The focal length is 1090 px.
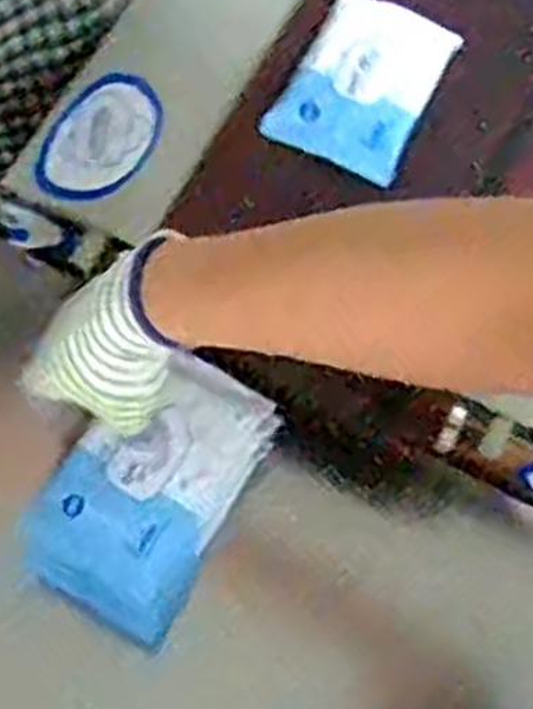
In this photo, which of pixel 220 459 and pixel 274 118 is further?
pixel 274 118

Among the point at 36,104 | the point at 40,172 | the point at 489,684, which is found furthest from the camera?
the point at 489,684

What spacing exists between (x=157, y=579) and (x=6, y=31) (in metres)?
0.385

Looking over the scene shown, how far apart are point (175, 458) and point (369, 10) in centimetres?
35.4

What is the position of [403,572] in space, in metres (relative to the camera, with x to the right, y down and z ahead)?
(0.115, 0.182, 0.947)

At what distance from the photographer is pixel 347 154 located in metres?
0.708

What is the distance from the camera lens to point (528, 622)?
0.916 metres

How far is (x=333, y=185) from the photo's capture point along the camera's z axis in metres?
0.713

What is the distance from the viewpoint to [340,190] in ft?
2.331

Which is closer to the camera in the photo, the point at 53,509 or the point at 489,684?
the point at 53,509

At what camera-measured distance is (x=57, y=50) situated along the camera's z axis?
0.769 m

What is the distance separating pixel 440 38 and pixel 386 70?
0.064 metres

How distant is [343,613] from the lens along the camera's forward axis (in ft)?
3.142

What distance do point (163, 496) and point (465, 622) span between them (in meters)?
0.403

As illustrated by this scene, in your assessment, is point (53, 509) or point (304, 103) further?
point (304, 103)

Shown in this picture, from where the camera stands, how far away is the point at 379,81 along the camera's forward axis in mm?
729

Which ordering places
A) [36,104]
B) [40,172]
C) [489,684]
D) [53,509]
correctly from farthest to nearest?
[489,684], [36,104], [40,172], [53,509]

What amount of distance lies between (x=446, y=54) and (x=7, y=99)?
1.052 ft

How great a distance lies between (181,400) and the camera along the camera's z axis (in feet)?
2.085

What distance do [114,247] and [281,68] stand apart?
0.557 ft

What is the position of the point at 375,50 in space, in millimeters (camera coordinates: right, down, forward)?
(75, -210, 743)

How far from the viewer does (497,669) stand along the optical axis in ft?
3.034

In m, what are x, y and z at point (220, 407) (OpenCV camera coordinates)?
(-0.027, 0.030, 0.645)
